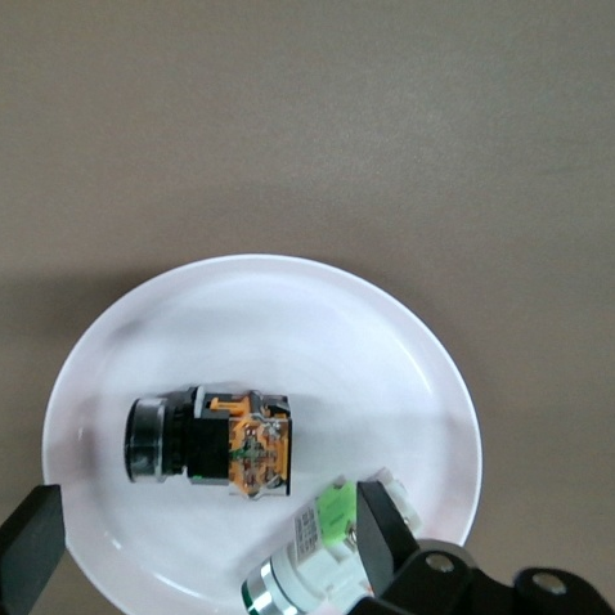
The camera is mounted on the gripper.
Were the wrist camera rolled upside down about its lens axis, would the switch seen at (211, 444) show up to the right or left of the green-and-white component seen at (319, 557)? right
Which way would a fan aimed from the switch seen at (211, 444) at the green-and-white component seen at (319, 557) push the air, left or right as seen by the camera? right
